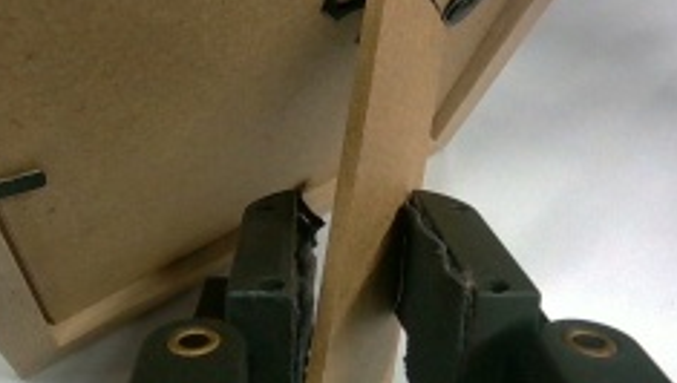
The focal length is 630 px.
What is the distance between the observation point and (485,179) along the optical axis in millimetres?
176

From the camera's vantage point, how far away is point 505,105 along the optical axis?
7.55 inches

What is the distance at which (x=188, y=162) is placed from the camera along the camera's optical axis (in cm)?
10.9

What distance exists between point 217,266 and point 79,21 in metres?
0.076

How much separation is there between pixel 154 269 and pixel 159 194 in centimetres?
2.4

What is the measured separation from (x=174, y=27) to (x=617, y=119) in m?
0.162

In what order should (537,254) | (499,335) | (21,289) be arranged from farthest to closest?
(537,254) → (21,289) → (499,335)

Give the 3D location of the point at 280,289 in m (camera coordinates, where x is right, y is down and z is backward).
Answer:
(-0.007, 0.012, -0.073)

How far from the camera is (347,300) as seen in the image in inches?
3.13

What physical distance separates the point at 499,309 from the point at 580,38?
0.552 ft

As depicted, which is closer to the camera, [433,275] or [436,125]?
[433,275]

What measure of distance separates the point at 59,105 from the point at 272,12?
0.108 feet

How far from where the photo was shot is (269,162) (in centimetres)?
13.0

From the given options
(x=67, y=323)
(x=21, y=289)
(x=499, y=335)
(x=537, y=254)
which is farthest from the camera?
(x=537, y=254)

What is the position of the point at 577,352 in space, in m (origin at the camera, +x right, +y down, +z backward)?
(0.025, 0.017, -0.067)

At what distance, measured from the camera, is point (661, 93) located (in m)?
0.212

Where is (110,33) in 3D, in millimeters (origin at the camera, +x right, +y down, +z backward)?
(-27, -19, -73)

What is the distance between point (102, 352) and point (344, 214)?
0.256 feet

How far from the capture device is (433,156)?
176 millimetres

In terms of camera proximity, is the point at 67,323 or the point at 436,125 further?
the point at 436,125

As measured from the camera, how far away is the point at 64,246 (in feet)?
0.333

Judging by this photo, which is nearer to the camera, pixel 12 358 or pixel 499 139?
pixel 12 358

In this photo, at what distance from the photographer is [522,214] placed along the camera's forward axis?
0.173m
